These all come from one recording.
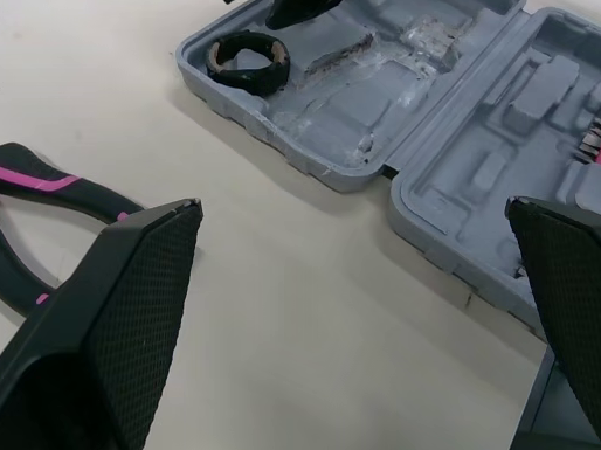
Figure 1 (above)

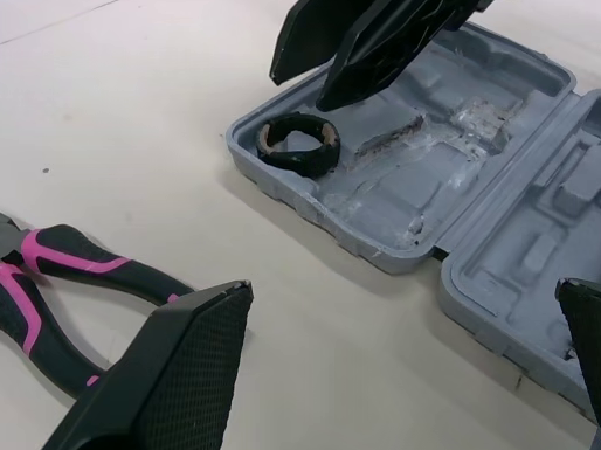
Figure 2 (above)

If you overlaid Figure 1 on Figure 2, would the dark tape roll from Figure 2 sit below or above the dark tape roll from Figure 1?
below
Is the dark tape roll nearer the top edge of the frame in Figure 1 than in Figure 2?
yes
